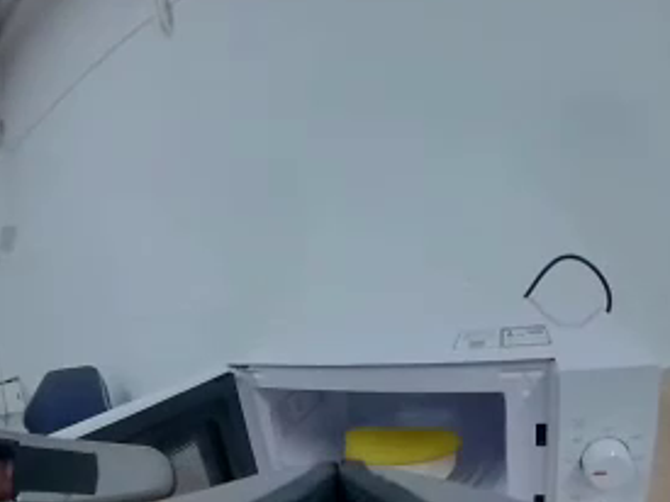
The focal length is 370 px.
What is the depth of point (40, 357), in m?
1.771
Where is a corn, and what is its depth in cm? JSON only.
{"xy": [403, 444], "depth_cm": 45.0}
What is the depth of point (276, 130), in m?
0.960
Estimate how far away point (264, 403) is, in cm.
40.8
